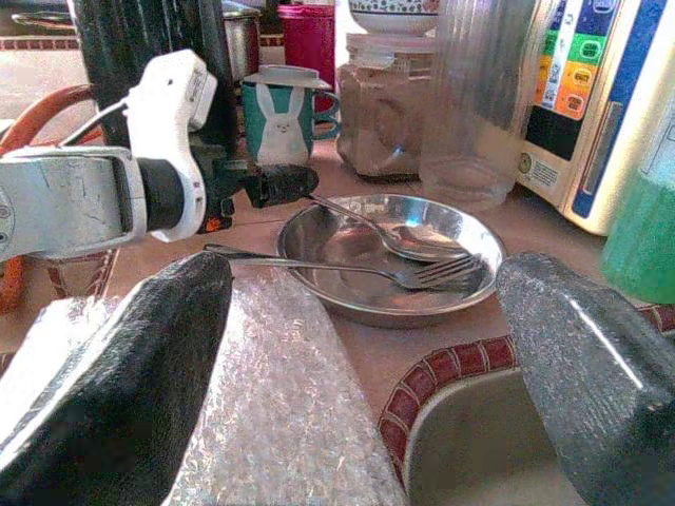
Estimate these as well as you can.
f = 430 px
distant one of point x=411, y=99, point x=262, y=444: point x=411, y=99
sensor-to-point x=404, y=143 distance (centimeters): 43
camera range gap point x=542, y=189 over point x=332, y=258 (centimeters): 5
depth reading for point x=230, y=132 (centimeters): 48
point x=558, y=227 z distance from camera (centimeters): 38
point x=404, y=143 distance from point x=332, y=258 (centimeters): 17
